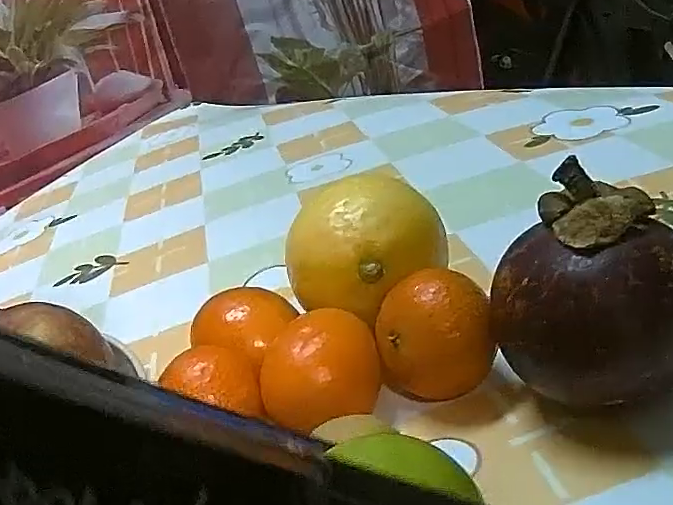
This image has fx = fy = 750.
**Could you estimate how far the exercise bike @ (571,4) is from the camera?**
1074 millimetres

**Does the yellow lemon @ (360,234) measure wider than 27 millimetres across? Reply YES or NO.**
YES

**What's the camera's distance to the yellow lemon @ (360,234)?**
230 millimetres

